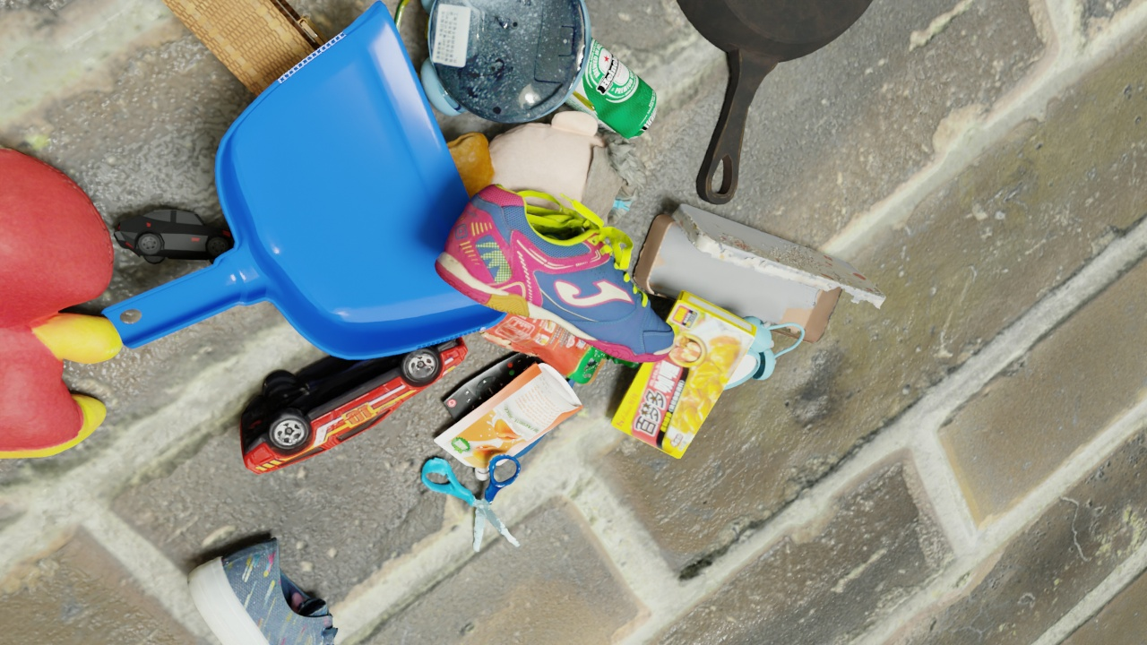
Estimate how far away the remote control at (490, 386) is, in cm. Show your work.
Edge pixels: (447, 410), (526, 354)
Physical size across the view ≈ 8.7 cm
Apparent size = √((526 - 447)² + (410 - 354)²) = 97 px
Focal length ≈ 820 px
Distance from the camera = focal length × physical size / apparent size = 820 × 8.7 / 97 = 73.5 cm
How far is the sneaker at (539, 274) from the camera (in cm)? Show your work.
Edge pixels: (445, 242), (673, 332)
Physical size across the view ≈ 18.6 cm
Apparent size = √((673 - 445)² + (332 - 242)²) = 245 px
Distance from the camera = focal length × physical size / apparent size = 820 × 18.6 / 245 = 62.3 cm
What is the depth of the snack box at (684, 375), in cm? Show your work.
Edge pixels: (723, 308), (649, 444)
Physical size across the view ≈ 14.2 cm
Apparent size = √((723 - 649)² + (444 - 308)²) = 155 px
Distance from the camera = focal length × physical size / apparent size = 820 × 14.2 / 155 = 75.1 cm
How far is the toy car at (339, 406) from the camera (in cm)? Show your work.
Edge pixels: (238, 429), (467, 353)
Physical size across the view ≈ 19.2 cm
Apparent size = √((467 - 238)² + (429 - 353)²) = 241 px
Distance from the camera = focal length × physical size / apparent size = 820 × 19.2 / 241 = 65.3 cm
